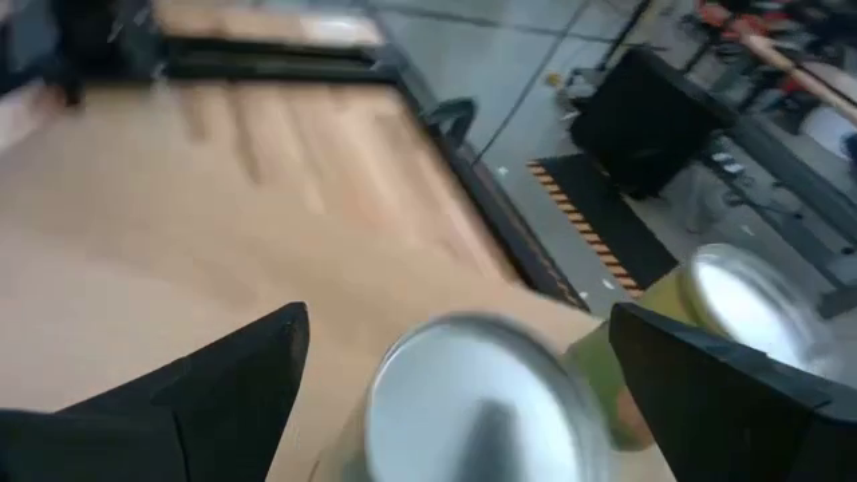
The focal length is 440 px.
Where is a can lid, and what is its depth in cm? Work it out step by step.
Pixel: (757, 307)
Edges: (689, 265), (833, 349)
Span in the image = sqrt((833 - 689)^2 + (349 - 265)^2) = 167 px
Actual span: about 7.6 cm
Distance = focal length * actual span / span in the image = 440 * 7.6 / 167 = 20.0 cm
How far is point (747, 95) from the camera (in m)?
2.476
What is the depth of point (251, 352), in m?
0.076
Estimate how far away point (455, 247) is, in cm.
49.5
